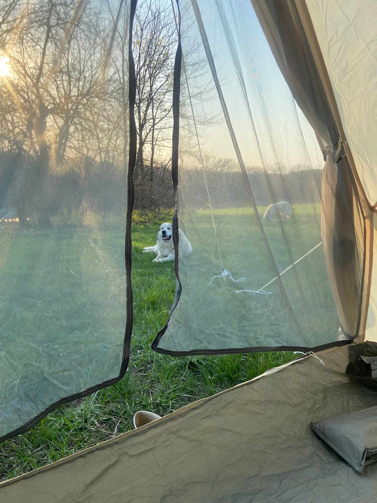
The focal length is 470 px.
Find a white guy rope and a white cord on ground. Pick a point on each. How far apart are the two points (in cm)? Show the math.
White guy rope: at (263, 288), depth ≈ 429.0 cm
White cord on ground: at (228, 275), depth ≈ 415.7 cm
Gap across the image ≈ 34.5 cm
Depth gap = 429.0 - 415.7 = 13.3 cm
Straight-line distance = √(gap across the image² + depth gap²) = √(34.5² + 13.3²) = 37.0 cm
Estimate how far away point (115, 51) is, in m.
3.340
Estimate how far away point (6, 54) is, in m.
3.037
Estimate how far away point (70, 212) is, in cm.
337.8
